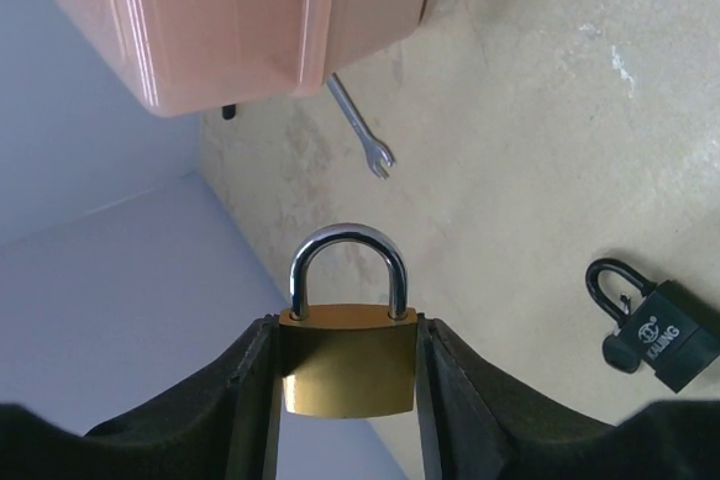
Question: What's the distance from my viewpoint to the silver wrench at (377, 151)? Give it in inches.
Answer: 19.8 in.

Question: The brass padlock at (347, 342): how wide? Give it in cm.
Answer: 3.6 cm.

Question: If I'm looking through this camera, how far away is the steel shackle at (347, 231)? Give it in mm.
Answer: 136 mm.

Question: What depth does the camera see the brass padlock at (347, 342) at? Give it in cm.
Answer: 13.9 cm.

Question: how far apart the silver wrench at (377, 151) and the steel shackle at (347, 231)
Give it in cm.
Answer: 37.6 cm.

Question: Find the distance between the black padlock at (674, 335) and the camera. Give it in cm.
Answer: 30.9 cm.

